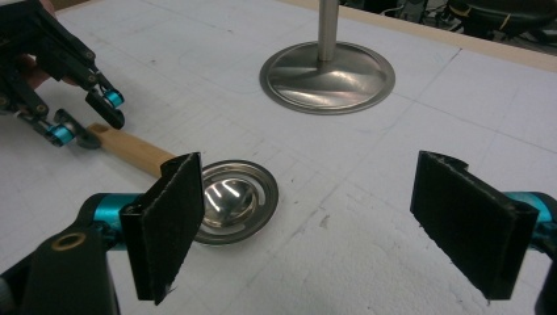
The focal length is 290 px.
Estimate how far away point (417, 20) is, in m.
1.52
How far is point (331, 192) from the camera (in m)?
0.21
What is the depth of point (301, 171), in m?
0.23
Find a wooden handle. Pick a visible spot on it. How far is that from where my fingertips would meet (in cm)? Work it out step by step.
Where the fingertips would meet: pixel (300, 173), depth ≈ 11.2 cm
Wooden handle: pixel (134, 150), depth ≈ 23.2 cm
Forward = object depth - fingertip depth = 23.2 - 11.2 = 12.0 cm
Right of the fingertips ≈ -12.6 cm
Down from the fingertips ≈ -1.2 cm
Total distance = √(forward² + right² + down²) = √(12.0² + (-12.6)² + (-1.2)²) = 17.4 cm
